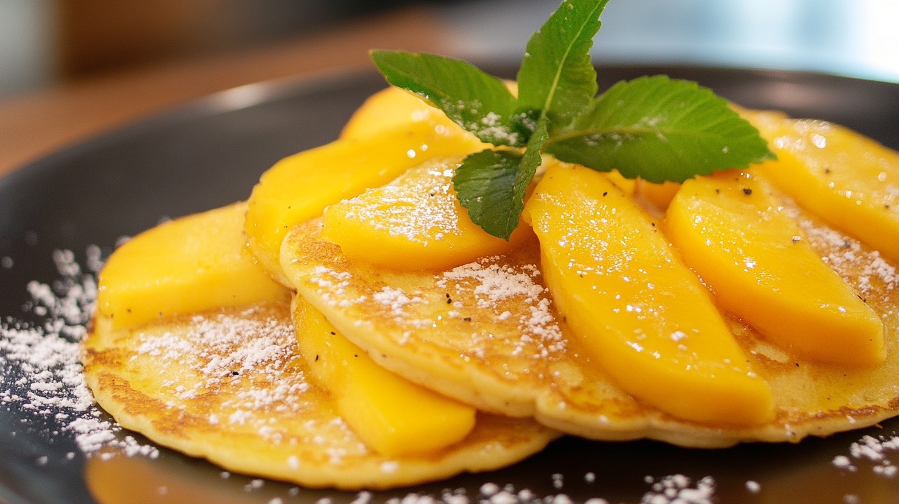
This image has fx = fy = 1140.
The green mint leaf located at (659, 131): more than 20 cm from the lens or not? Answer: Yes
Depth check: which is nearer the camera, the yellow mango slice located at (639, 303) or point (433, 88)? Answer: The yellow mango slice located at (639, 303), it seems.
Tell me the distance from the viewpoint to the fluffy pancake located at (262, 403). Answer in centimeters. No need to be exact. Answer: Roughly 24 cm from the viewpoint.
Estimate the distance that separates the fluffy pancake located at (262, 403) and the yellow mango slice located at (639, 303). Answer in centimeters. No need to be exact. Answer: ~8 cm
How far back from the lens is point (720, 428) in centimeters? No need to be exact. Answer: Its depth is about 22 cm.
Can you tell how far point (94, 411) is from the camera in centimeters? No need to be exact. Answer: About 25 cm.
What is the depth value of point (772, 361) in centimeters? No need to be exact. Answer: It's roughly 24 cm from the lens.
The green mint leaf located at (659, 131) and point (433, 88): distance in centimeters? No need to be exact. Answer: About 5 cm.
